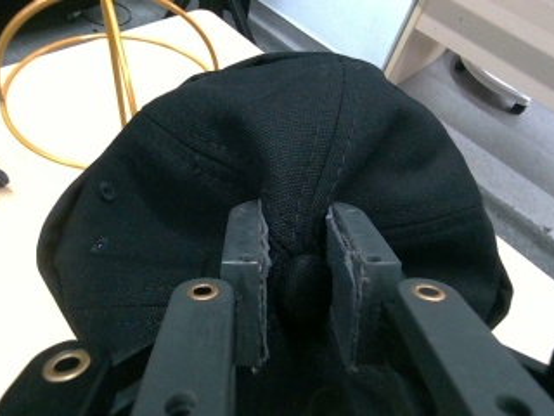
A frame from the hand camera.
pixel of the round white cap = not in view
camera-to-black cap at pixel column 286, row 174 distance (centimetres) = 11.4
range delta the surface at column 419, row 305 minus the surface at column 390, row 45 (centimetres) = -138.8
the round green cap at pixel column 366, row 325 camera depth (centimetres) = no round green cap visible
